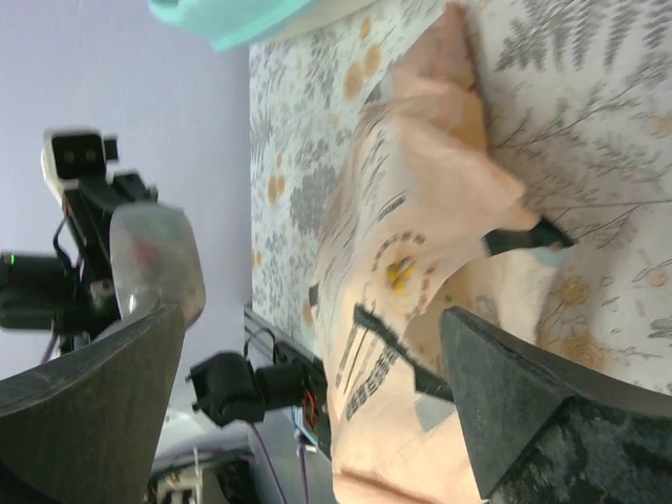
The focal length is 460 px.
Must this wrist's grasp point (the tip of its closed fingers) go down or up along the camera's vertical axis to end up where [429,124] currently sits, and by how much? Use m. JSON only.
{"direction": "up", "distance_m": 0.092}

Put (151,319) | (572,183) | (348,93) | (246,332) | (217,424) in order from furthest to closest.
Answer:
1. (246,332)
2. (217,424)
3. (348,93)
4. (572,183)
5. (151,319)

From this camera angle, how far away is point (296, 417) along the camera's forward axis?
0.680m

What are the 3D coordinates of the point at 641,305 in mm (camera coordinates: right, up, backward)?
(160, -28, -244)

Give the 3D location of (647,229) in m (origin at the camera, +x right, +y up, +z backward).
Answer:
(0.160, 0.012, -0.240)

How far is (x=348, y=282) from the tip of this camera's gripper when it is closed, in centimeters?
12.7

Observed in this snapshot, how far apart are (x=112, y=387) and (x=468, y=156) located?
0.195 metres

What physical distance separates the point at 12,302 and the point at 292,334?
1.271 feet

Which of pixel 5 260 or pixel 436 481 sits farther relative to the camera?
pixel 5 260

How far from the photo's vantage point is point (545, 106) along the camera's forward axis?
28.9 cm

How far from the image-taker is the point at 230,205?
0.867 m

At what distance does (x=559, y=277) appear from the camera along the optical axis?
285 mm

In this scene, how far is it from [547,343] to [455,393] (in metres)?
0.190

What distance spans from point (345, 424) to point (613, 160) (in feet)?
0.780

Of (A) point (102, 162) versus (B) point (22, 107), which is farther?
(B) point (22, 107)

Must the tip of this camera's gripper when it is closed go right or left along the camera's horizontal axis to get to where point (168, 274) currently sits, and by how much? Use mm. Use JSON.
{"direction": "left", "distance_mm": 78}

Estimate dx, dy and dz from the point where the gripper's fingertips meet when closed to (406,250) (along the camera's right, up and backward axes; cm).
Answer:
(4.2, 2.1, -7.1)

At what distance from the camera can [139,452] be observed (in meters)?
0.108

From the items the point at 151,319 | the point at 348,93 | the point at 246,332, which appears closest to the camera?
the point at 151,319

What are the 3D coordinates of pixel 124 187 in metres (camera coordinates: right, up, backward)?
(-0.174, 0.053, -0.363)

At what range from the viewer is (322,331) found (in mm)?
356

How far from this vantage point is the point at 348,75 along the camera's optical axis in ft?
1.641

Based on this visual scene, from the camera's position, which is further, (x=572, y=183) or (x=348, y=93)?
(x=348, y=93)

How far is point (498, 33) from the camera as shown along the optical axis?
1.045ft

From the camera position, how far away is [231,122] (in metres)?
0.848

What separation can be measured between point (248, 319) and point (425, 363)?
0.702m

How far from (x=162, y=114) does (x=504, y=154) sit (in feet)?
2.168
